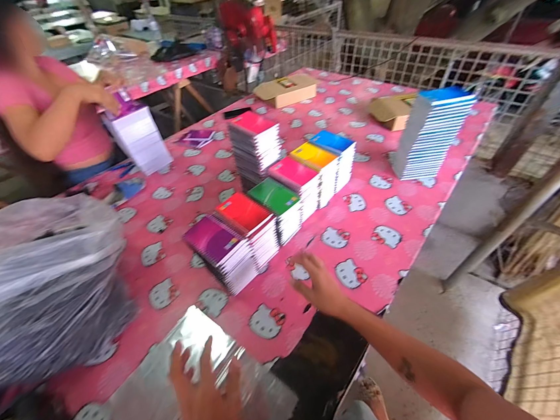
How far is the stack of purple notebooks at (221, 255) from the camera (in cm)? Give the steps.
Opposite edges: (197, 221), (250, 282)
True size ≈ 20.9 cm
Size in the image = √((250 - 197)² + (282 - 221)²) = 81 px
Focal length ≈ 240 px
Distance = focal length · true size / size in the image = 240 · 20.9 / 81 = 61.9 cm
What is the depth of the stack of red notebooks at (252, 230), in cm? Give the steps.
Opposite edges: (230, 196), (274, 256)
True size ≈ 20.8 cm
Size in the image = √((274 - 230)² + (256 - 196)²) = 74 px
Distance = focal length · true size / size in the image = 240 · 20.8 / 74 = 67.5 cm
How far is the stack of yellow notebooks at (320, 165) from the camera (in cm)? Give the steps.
Opposite edges: (304, 142), (333, 196)
True size ≈ 20.5 cm
Size in the image = √((333 - 304)² + (196 - 142)²) = 61 px
Distance = focal length · true size / size in the image = 240 · 20.5 / 61 = 80.7 cm
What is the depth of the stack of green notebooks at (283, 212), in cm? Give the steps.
Opposite edges: (262, 180), (296, 232)
True size ≈ 18.6 cm
Size in the image = √((296 - 262)² + (232 - 180)²) = 62 px
Distance = focal length · true size / size in the image = 240 · 18.6 / 62 = 72.0 cm
